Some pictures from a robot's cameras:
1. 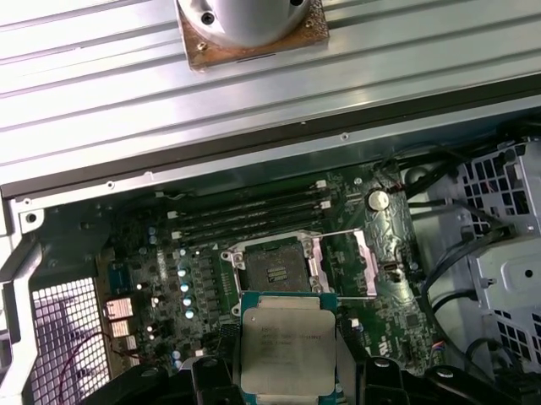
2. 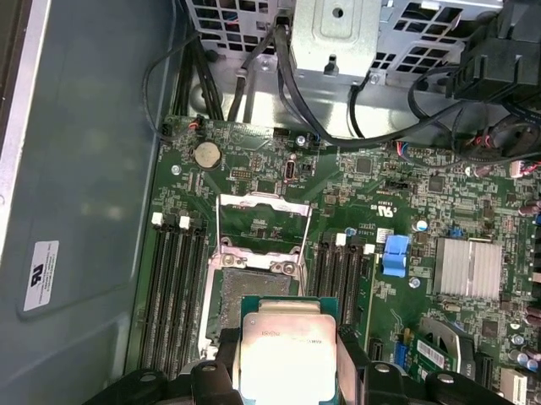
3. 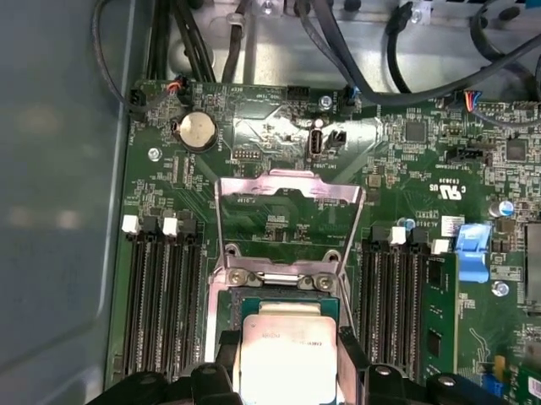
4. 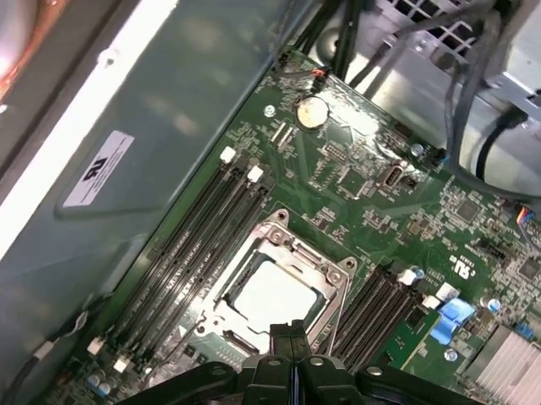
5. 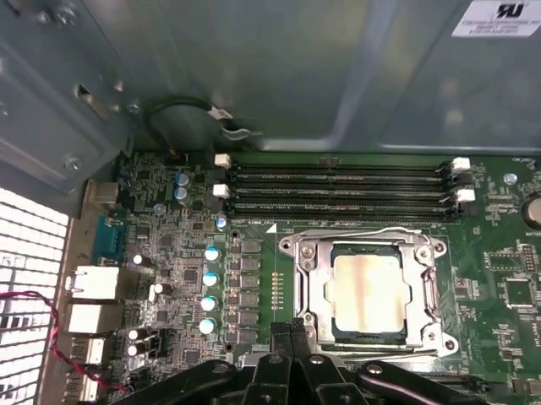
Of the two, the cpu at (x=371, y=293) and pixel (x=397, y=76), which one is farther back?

cpu at (x=371, y=293)

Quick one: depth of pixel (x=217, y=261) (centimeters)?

20.5

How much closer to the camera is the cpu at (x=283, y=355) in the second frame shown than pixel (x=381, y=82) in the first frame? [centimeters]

21.4

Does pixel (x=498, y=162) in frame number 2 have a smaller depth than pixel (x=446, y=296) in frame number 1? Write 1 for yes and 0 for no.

1

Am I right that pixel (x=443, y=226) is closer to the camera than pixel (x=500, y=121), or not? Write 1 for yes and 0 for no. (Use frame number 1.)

0

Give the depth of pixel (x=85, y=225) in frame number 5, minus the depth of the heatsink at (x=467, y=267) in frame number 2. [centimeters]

-5.6

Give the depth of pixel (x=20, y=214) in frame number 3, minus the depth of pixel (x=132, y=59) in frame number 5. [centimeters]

-3.3

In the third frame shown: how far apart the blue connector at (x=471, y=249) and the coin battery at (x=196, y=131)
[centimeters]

16.2

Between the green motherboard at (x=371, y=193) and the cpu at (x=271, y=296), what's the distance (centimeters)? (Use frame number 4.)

9.5

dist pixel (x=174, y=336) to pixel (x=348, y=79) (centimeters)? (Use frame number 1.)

32.5

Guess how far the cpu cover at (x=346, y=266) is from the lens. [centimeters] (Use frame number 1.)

33.3

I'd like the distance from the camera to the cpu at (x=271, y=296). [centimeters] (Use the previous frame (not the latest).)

21.6

